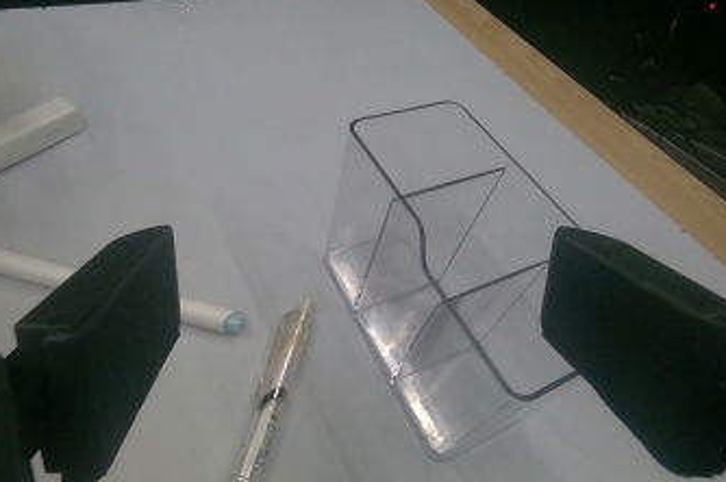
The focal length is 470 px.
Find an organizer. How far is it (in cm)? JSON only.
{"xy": [448, 218], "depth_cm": 22.7}
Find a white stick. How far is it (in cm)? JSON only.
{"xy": [29, 270], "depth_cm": 24.3}
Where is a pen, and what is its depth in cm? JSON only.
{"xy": [296, 318], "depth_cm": 25.1}
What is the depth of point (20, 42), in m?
0.380
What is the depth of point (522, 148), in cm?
37.5
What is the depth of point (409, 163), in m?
0.237
